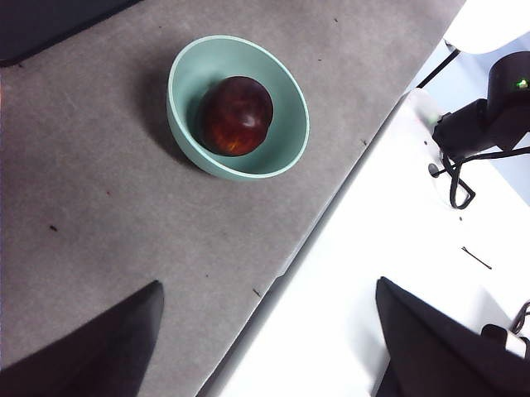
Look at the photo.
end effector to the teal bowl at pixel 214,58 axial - 0.23 m
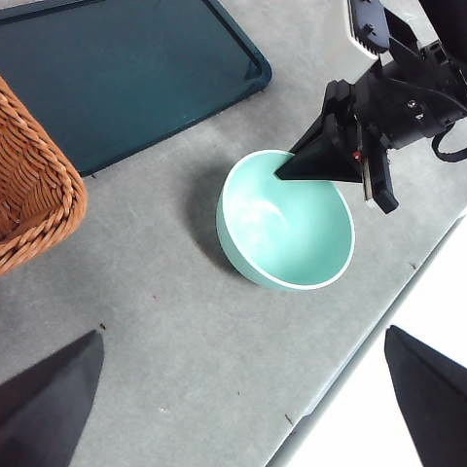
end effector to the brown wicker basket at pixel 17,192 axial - 0.19 m
